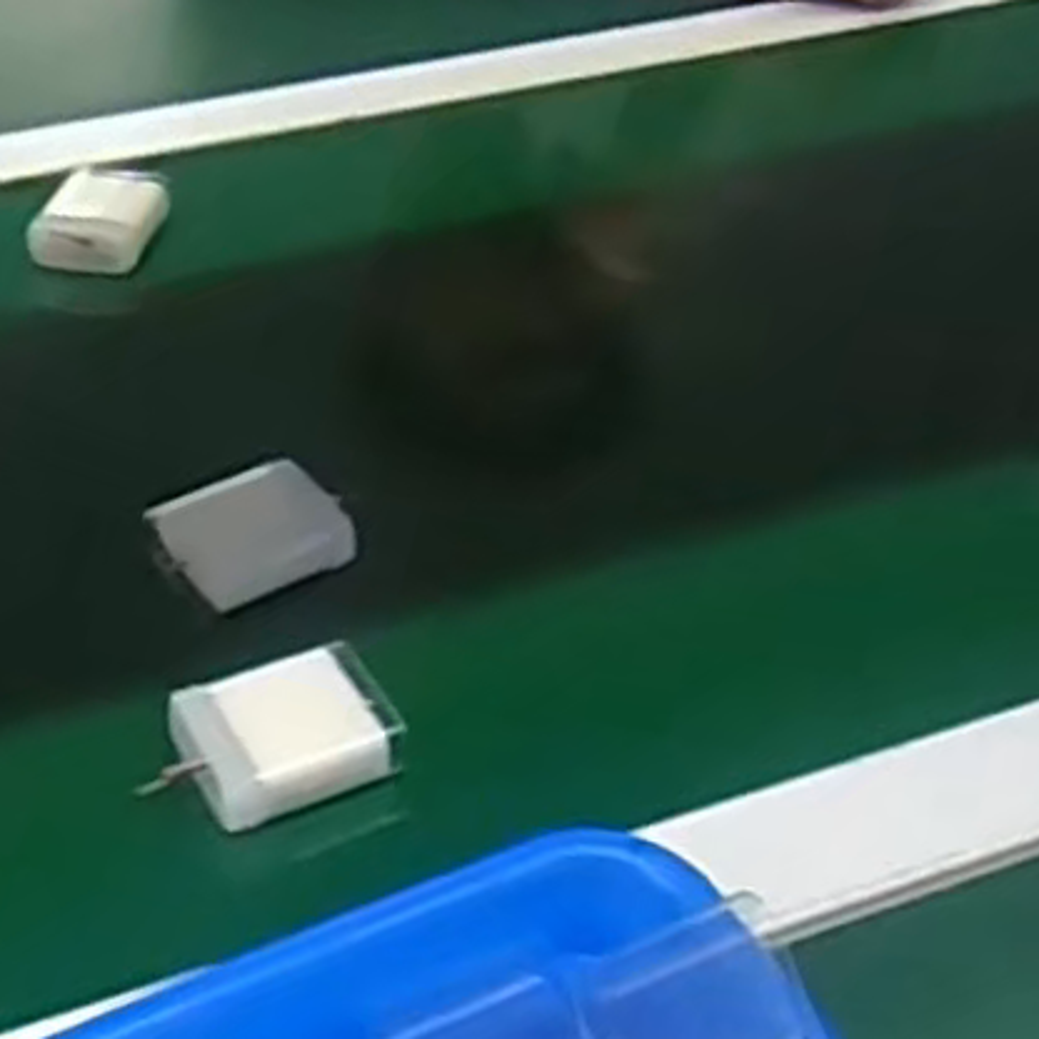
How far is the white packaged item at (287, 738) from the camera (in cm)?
43.9
